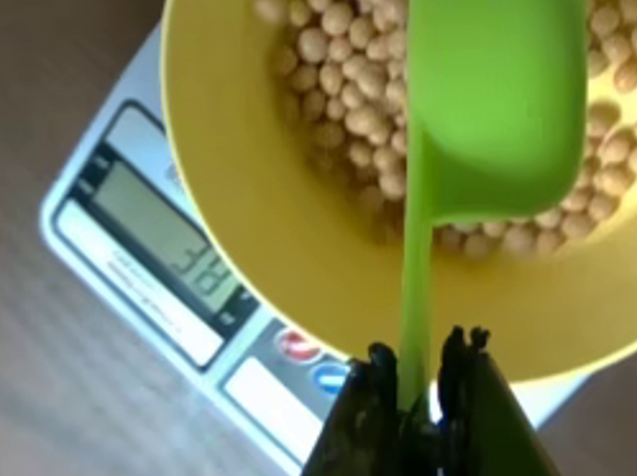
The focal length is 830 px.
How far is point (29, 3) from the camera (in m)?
0.265
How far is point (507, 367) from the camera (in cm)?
15.9
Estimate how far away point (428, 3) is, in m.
0.109
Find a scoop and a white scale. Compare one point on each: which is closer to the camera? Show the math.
Scoop: at (495, 16), depth ≈ 10.8 cm
White scale: at (118, 221), depth ≈ 24.7 cm
Compare the depths: 10.8 < 24.7
Answer: scoop
